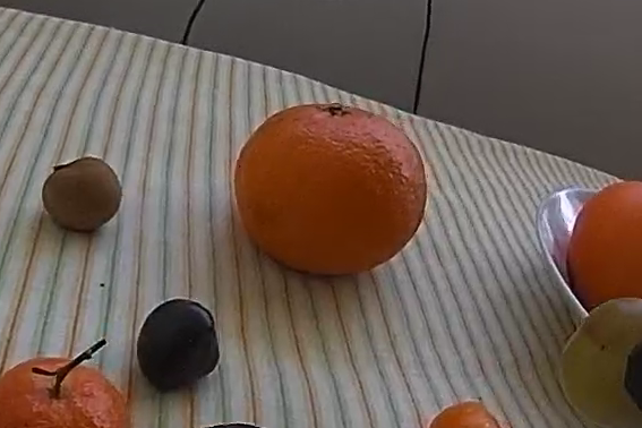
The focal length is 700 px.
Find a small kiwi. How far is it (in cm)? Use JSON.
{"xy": [82, 193], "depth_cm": 23.3}
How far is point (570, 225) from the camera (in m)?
0.29
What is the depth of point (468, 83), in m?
0.59
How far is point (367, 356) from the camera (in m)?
0.23
